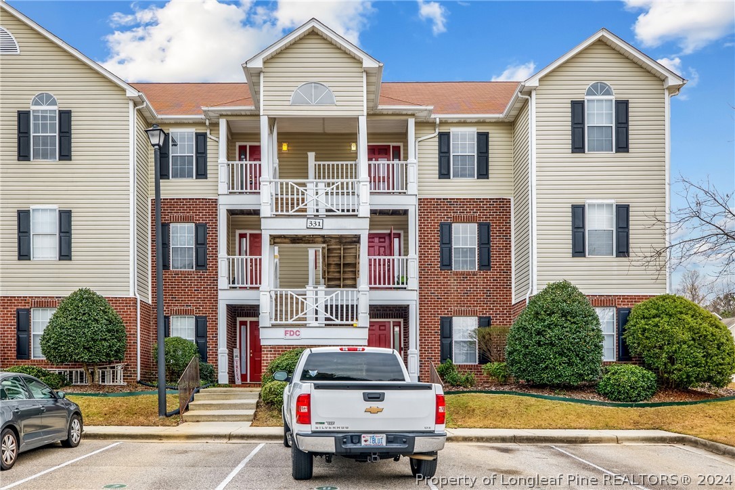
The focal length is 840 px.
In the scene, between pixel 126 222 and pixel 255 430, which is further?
pixel 126 222

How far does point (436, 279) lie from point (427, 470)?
13.9 m

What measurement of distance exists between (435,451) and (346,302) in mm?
12700

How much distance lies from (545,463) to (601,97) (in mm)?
13173

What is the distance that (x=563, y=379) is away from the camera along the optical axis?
20.6 meters

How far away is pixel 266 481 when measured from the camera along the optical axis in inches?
449

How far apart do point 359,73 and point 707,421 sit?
12274mm

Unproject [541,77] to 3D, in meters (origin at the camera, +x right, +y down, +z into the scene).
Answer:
(4.81, -4.64, 23.22)

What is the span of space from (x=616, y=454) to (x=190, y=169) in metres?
15.5

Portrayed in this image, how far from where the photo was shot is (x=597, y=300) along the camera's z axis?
2294 cm

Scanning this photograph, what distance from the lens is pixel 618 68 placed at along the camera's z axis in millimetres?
23484

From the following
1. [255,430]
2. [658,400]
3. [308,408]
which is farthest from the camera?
[658,400]

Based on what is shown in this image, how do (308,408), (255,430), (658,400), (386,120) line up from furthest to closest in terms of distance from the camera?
1. (386,120)
2. (658,400)
3. (255,430)
4. (308,408)

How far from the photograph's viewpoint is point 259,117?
24.4m

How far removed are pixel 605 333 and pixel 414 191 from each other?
21.6ft

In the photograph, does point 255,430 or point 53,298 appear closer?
point 255,430

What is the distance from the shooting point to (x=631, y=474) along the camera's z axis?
41.0ft

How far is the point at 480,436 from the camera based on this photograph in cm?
1667

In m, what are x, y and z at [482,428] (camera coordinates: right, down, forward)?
(2.48, 3.94, 18.02)

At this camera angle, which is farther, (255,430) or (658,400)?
(658,400)

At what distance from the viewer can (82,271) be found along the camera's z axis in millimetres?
23281

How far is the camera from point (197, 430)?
16.9 m

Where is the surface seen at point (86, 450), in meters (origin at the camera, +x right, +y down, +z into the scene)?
(-4.88, 3.57, 14.55)
